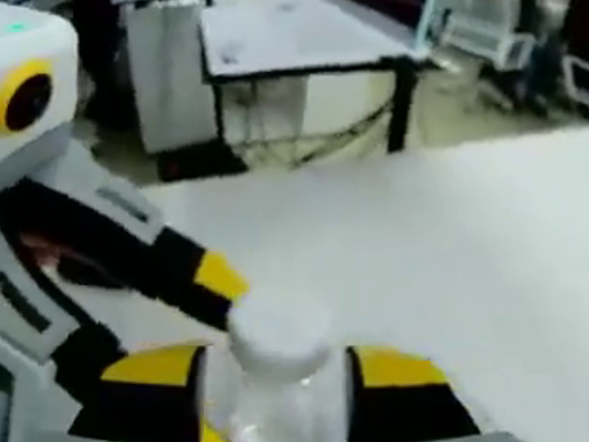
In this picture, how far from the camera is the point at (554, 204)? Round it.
approx. 0.5 m

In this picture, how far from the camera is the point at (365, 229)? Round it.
approx. 0.4 m

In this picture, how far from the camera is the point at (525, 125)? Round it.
approx. 2.4 m

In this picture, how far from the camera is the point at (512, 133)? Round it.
approx. 2.3 m

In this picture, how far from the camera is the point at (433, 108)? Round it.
approx. 2.5 m

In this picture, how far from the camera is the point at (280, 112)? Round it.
approx. 2.1 m

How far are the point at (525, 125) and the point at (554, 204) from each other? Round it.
approx. 2.4 m

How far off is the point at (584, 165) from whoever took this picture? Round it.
approx. 0.5 m

